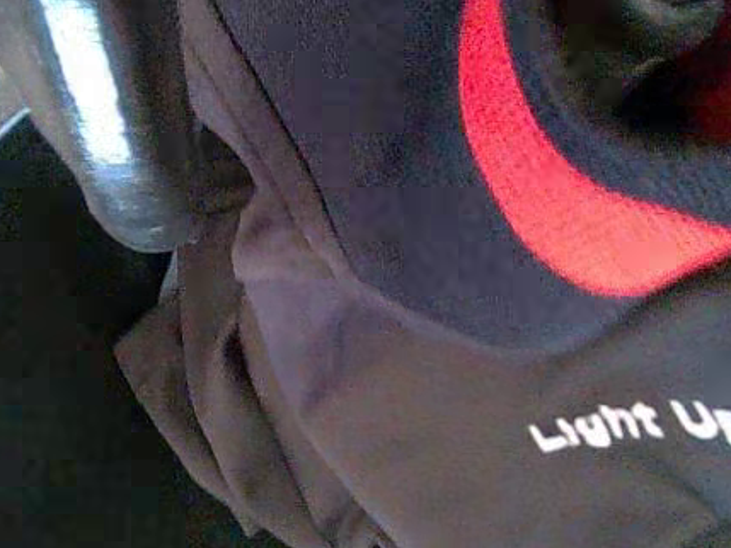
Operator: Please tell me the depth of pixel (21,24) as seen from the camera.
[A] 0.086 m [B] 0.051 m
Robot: B
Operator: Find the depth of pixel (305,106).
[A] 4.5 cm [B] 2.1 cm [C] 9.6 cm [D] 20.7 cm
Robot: C
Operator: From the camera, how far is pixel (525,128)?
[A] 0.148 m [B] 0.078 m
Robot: B
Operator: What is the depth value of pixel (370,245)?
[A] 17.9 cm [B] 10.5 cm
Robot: B
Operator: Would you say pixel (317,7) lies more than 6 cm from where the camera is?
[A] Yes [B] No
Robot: A
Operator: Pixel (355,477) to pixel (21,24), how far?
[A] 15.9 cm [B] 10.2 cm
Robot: A
